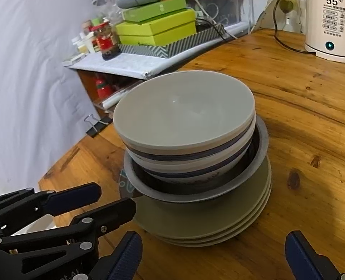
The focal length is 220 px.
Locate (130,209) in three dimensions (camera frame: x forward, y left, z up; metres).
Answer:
(0.161, 0.033, -0.052)

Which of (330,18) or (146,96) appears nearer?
(146,96)

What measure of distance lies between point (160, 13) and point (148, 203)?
54.2 cm

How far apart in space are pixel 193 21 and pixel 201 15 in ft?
0.262

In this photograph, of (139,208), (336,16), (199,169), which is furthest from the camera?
(336,16)

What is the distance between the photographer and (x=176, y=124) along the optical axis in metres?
0.187

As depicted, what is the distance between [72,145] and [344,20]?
1301 mm

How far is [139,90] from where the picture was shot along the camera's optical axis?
201 mm

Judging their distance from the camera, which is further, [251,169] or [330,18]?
[330,18]

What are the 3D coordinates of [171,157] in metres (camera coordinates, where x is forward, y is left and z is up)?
(0.140, 0.001, -0.011)

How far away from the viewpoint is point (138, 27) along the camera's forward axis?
567mm

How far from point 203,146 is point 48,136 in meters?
1.171

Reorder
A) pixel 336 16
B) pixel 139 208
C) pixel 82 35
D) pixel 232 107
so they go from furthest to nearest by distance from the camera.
pixel 82 35 > pixel 336 16 > pixel 139 208 > pixel 232 107

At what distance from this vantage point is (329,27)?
0.341 meters

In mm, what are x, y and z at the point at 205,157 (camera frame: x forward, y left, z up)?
(137, -21, -11)

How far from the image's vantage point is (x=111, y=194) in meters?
0.258

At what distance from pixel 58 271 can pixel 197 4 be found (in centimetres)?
73.3

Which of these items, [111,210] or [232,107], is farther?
[232,107]

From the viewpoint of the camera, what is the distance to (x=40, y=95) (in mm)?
964

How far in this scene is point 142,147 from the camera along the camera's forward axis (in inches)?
5.47

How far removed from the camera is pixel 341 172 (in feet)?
0.610

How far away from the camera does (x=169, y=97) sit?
20.3 cm
